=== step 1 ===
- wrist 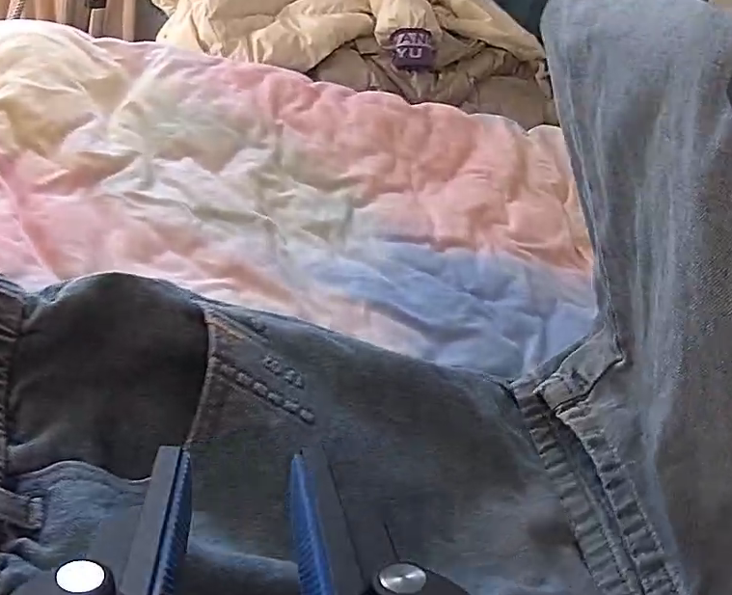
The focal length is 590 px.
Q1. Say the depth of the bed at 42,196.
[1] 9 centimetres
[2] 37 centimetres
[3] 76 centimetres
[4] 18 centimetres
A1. [2]

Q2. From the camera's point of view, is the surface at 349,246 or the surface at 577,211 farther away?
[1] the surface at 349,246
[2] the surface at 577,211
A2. [2]

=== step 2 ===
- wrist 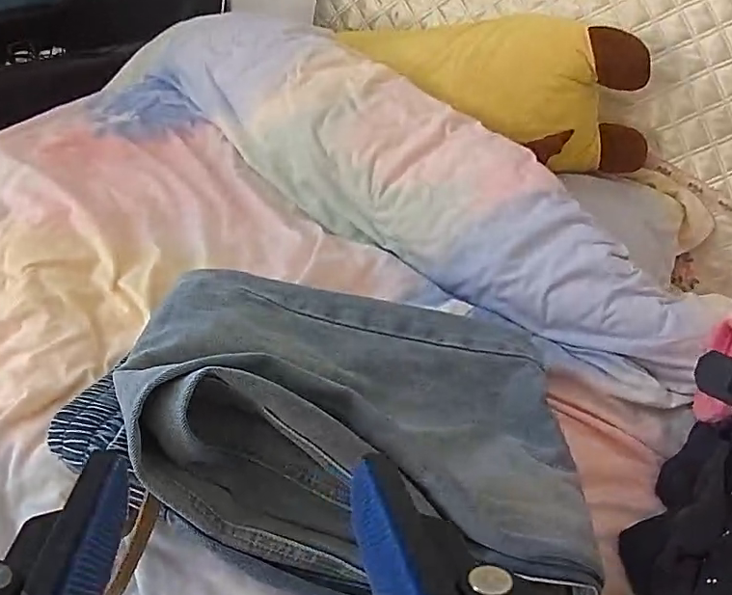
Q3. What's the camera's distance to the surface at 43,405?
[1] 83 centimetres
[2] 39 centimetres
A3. [2]

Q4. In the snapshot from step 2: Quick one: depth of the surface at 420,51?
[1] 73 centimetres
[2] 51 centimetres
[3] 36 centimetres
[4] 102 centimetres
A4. [1]

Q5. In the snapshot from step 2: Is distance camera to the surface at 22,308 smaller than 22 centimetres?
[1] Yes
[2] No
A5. [2]

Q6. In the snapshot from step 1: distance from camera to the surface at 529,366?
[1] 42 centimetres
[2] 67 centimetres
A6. [1]

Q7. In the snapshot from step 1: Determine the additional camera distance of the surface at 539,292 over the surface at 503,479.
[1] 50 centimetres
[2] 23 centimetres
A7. [2]

